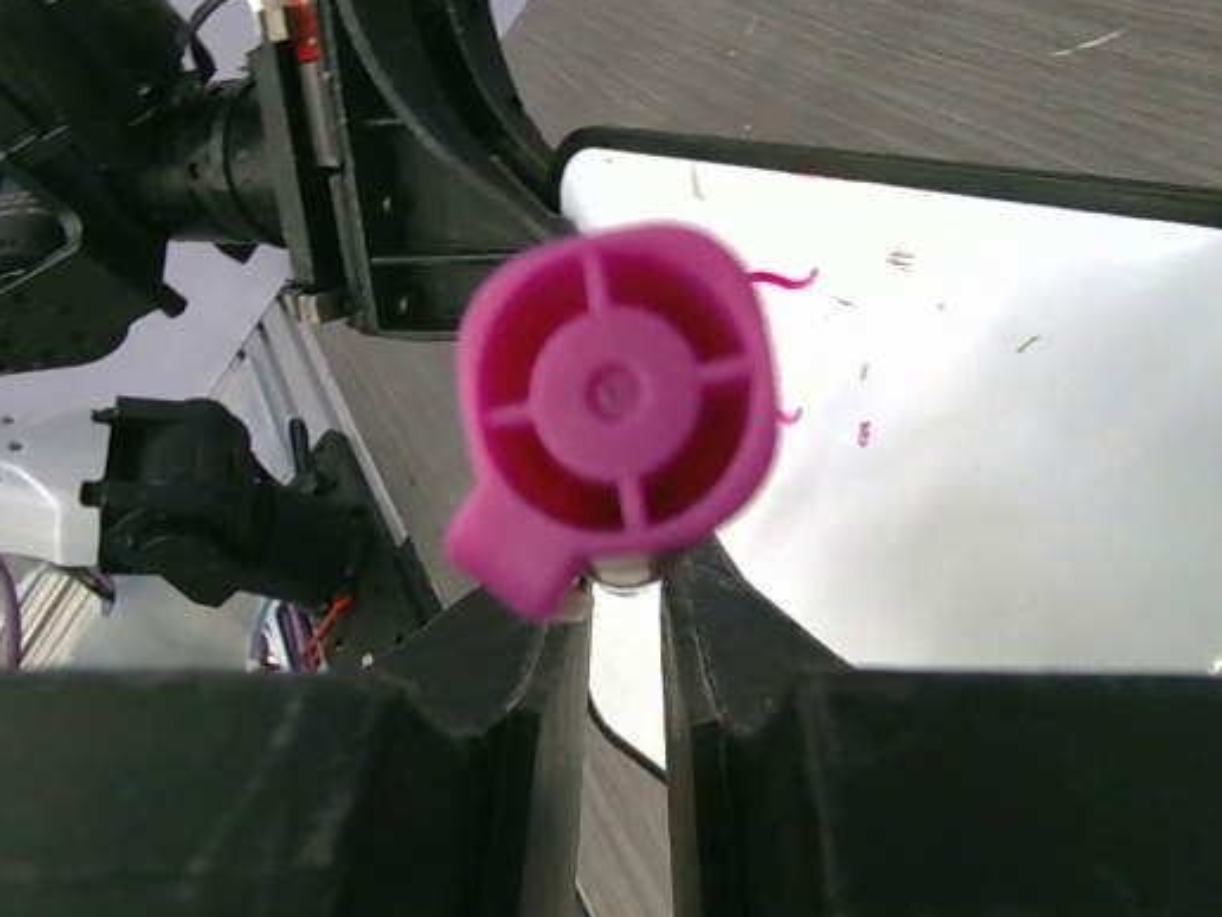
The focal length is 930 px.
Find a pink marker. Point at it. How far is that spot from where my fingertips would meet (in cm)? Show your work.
Where the fingertips would meet: pixel (625, 521), depth ~ 14.9 cm
Pink marker: pixel (616, 368), depth ~ 6.5 cm
Ahead = object depth - fingertip depth = 6.5 - 14.9 = -8.4 cm
Right of the fingertips ~ 0.1 cm
Down from the fingertips ~ -2.1 cm
Distance = sqrt(ahead**2 + right**2 + down**2) = sqrt((-8.4)**2 + 0.1**2 + (-2.1)**2) = 8.7 cm
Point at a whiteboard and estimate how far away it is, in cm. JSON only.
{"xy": [1090, 444], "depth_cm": 17.4}
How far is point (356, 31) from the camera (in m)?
0.247
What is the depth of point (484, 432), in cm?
6.5
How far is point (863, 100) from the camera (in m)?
0.412
